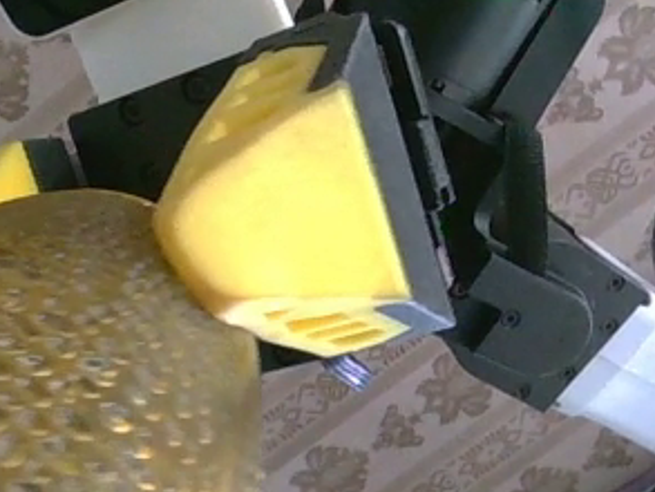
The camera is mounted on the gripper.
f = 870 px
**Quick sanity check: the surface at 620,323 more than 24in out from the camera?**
nope

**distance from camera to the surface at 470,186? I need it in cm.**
About 27.9cm.

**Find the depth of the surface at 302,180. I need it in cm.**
Somewhere near 12.4cm.

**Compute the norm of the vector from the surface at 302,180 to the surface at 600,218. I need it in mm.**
That's roughly 632mm.

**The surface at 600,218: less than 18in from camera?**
nope

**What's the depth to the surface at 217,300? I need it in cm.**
It's 11.5cm away.

